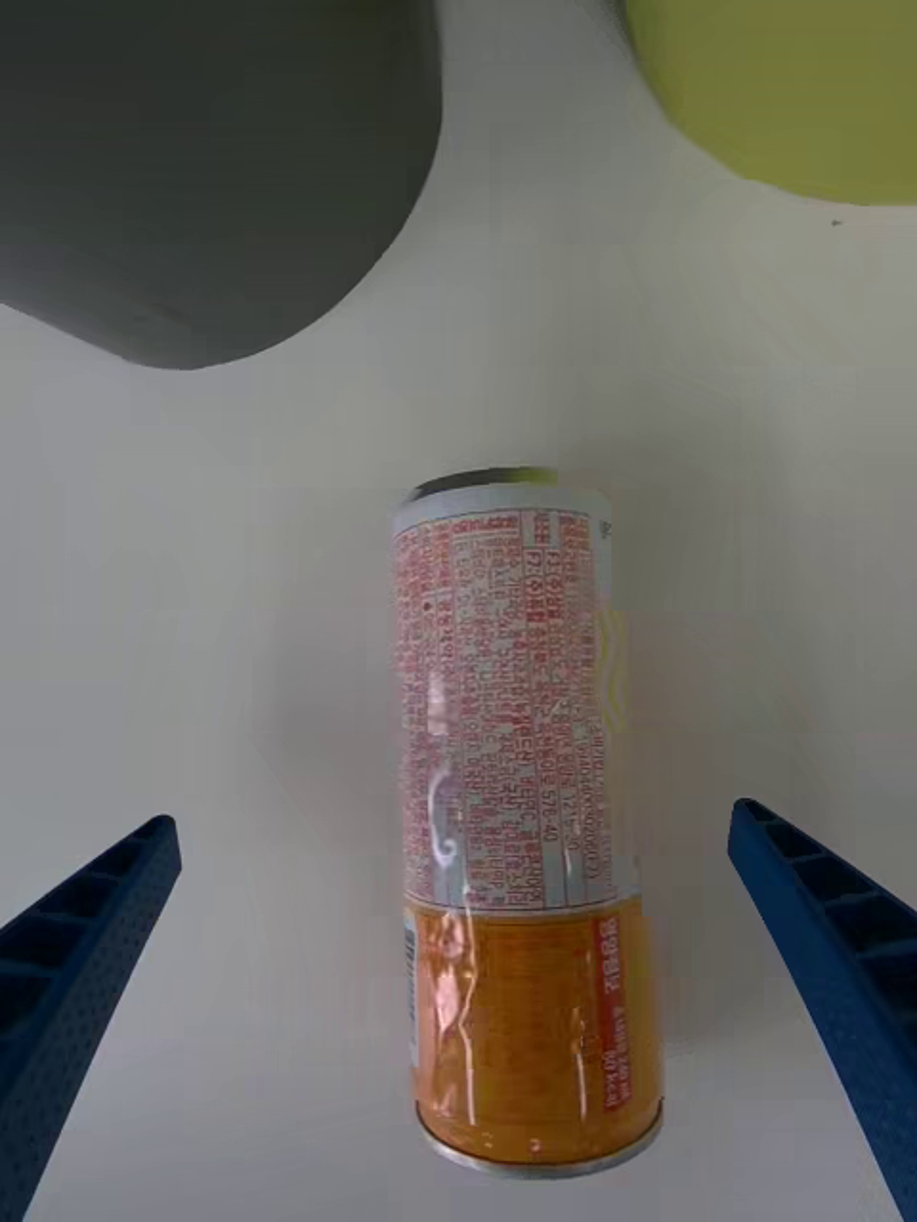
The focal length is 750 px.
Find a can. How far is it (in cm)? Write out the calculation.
Location: (533, 995)
Edge pixels: (489, 472), (545, 1176)
Apparent span = √((545 - 489)² + (1176 - 472)²) = 706 px
True span ≈ 13.1 cm
Distance from the camera = focal length × true span / apparent span = 750 × 13.1 / 706 = 13.9 cm
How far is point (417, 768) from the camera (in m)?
0.15
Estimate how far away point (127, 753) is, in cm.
23.0
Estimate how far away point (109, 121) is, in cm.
14.4
